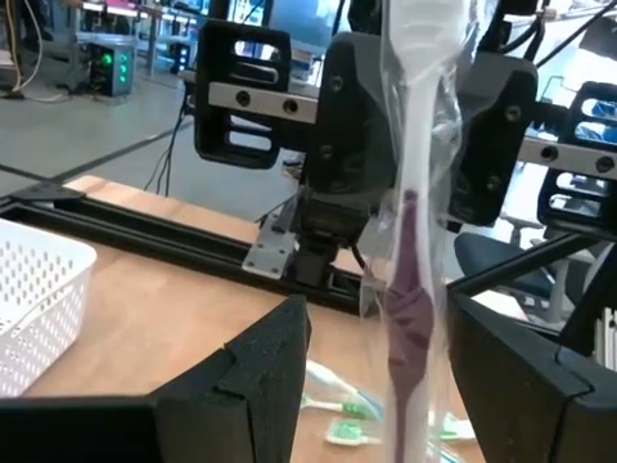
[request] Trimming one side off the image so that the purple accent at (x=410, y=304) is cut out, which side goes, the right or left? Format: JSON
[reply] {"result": "right"}
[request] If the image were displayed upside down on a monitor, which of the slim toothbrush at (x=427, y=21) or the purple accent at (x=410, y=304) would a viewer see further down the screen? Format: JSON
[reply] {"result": "the slim toothbrush"}
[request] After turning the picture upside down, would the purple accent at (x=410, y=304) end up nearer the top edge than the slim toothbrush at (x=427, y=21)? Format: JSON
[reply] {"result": "yes"}
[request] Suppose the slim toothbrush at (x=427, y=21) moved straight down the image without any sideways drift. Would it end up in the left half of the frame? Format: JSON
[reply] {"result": "no"}
